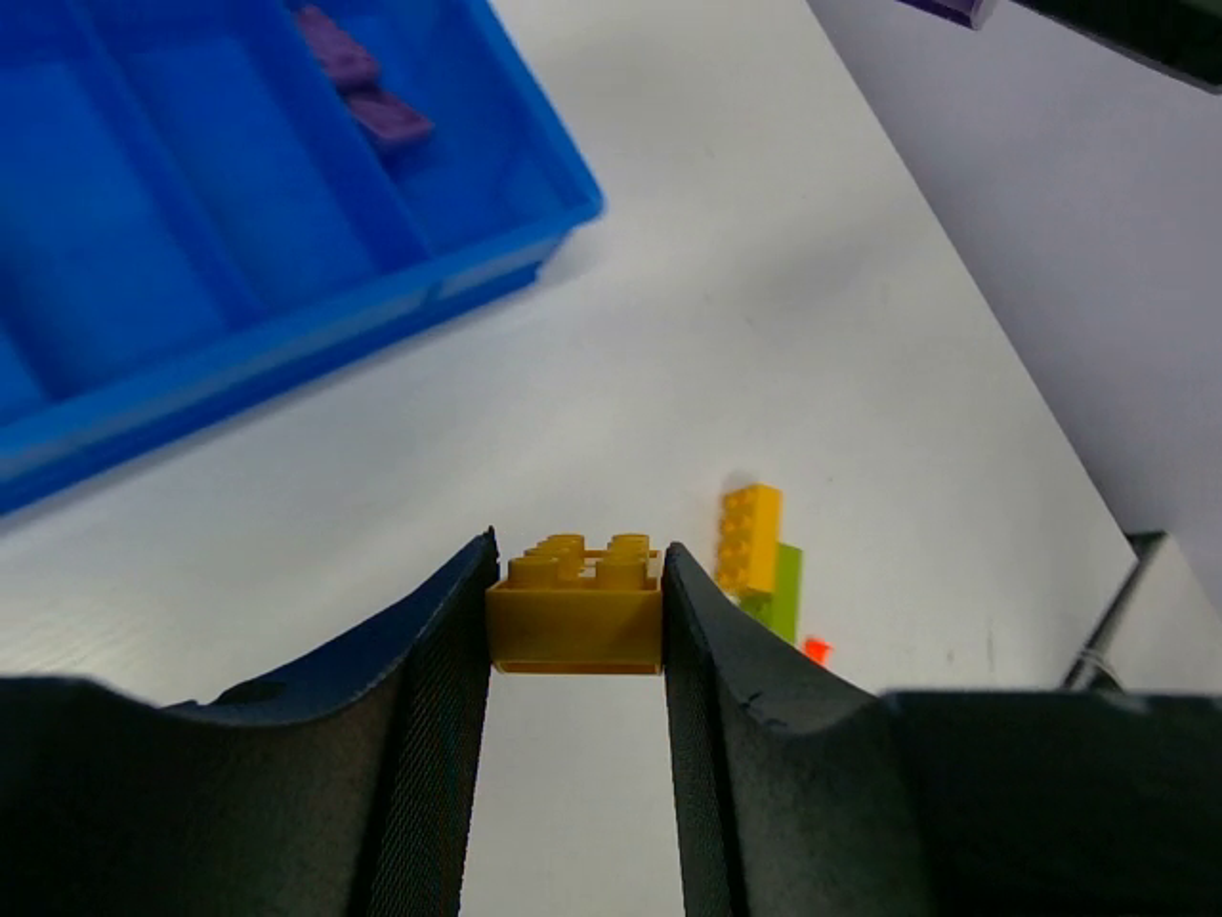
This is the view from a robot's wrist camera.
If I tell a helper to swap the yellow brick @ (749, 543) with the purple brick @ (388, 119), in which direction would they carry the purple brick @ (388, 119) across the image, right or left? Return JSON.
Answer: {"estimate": "right"}
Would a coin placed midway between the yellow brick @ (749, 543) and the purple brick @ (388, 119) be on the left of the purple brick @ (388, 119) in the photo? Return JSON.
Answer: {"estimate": "no"}
